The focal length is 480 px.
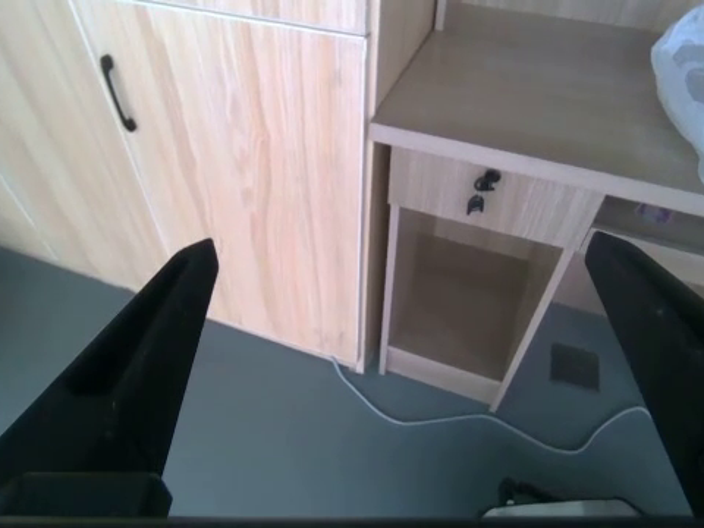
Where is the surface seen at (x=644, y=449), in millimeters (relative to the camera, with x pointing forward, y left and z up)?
(978, -596, -378)

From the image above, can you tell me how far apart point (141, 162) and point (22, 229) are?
0.516m

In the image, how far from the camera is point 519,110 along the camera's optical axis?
63.8cm

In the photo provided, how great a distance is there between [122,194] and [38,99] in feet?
0.629

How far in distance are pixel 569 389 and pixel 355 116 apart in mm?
795

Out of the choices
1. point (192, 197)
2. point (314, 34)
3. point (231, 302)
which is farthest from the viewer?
point (231, 302)

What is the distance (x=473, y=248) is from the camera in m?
1.166

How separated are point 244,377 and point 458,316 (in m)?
0.487

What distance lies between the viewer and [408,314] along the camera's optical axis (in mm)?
1051

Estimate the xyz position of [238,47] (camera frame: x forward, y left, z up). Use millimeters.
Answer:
(606, 140, 267)

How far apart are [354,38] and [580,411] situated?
2.903ft

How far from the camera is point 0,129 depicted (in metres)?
0.881

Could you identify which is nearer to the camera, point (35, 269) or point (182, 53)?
point (182, 53)

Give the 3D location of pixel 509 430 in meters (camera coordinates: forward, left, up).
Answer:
(1.001, -0.327, -0.347)

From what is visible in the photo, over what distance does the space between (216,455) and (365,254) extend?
522 millimetres

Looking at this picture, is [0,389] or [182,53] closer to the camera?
[182,53]

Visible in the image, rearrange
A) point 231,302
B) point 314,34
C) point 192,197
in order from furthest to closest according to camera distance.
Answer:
point 231,302 → point 192,197 → point 314,34

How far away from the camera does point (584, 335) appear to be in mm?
1141

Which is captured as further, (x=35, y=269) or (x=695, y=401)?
(x=35, y=269)

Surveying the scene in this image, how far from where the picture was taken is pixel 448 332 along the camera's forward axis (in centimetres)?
102.5

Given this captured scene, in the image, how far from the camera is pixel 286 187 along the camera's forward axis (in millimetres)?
737

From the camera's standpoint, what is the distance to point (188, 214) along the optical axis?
864 mm

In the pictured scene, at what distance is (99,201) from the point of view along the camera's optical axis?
3.052ft
